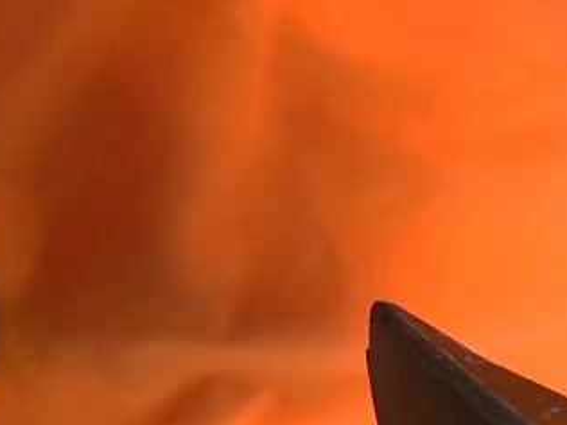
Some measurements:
Operator: Which is the more distant of the point at (490, 47) and the point at (546, 312)?
1. the point at (490, 47) 2. the point at (546, 312)
Robot: 2. the point at (546, 312)
Operator: What's the camera depth reading for the point at (235, 158)?
1. 8.1 cm 2. 15.1 cm 3. 28.3 cm 4. 53.0 cm
Robot: 2. 15.1 cm
Operator: is the point at (553, 11) further away than 40 cm from cam
1. Yes 2. No
Robot: 2. No
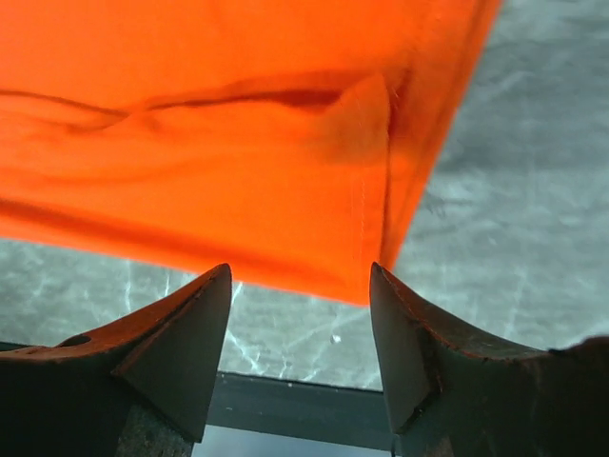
Operator: Which is the more distant of the point at (20, 221) and the point at (277, 85)?
1. the point at (277, 85) 2. the point at (20, 221)
Robot: 2. the point at (20, 221)
Operator: What's the camera depth reading for the point at (95, 426)?
1. 6.1 cm 2. 9.8 cm 3. 25.4 cm 4. 15.8 cm
Robot: 1. 6.1 cm
Operator: is the point at (402, 84) further away than 7.2 cm from cam
1. No 2. Yes
Robot: 2. Yes
